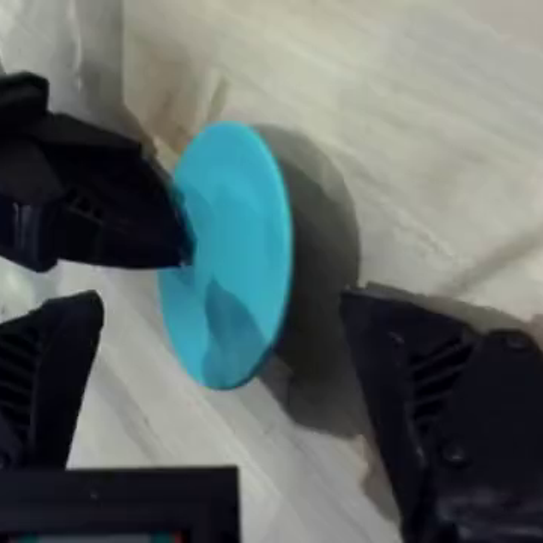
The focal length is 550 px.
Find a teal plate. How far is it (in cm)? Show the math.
Location: (222, 293)
Edges: (208, 387), (248, 127)
Size in the image = sqrt((248 - 208)^2 + (387 - 127)^2) = 263 px
Real size: about 11.1 cm
Depth = focal length * real size / size in the image = 550 * 11.1 / 263 = 23.2 cm
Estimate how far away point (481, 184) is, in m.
0.185
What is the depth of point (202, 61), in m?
0.267
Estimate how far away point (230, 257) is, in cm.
23.6
